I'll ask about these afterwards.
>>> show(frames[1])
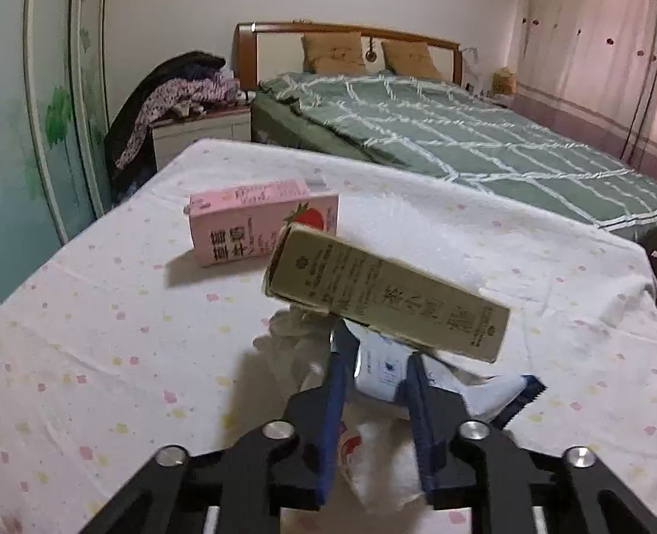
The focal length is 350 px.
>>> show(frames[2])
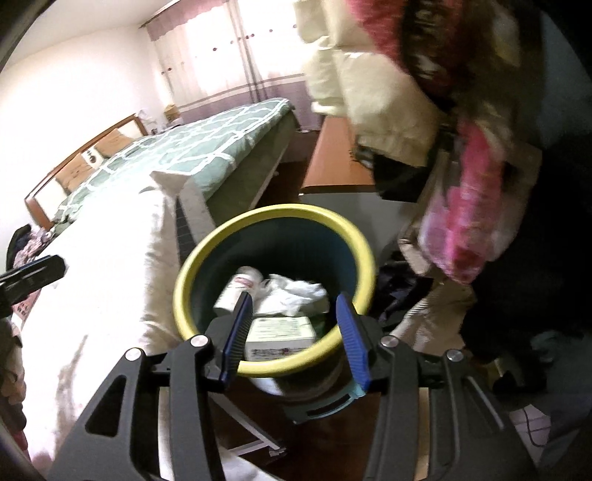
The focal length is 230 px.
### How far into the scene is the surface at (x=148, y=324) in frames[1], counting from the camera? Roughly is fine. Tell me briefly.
Approximately 23 centimetres.

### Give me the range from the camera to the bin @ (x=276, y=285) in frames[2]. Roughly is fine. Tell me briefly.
I'd say 33 centimetres.

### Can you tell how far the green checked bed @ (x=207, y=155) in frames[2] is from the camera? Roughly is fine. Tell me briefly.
It's roughly 98 centimetres from the lens.

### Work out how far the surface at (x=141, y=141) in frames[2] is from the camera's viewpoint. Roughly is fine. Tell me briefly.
Estimated at 204 centimetres.

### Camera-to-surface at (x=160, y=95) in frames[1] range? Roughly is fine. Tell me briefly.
The surface at (x=160, y=95) in frames[1] sits about 163 centimetres away.

